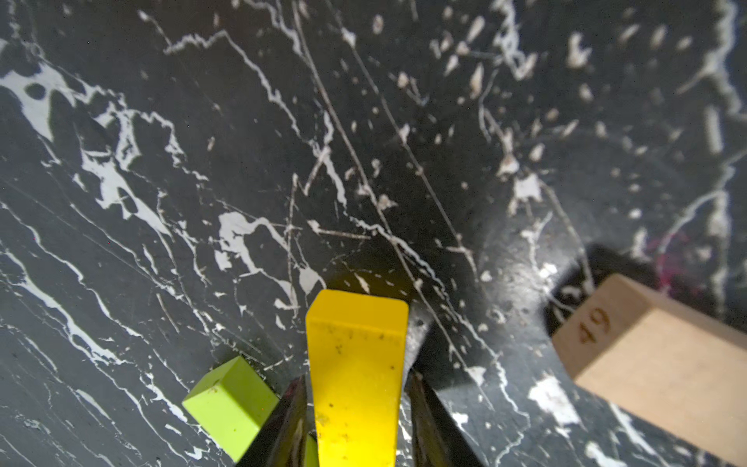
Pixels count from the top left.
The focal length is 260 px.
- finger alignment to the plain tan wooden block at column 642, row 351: Right: 6.2 cm, then up: 4.1 cm
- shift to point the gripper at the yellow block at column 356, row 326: Left: 0.2 cm, then up: 3.4 cm
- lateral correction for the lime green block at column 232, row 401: Left: 5.2 cm
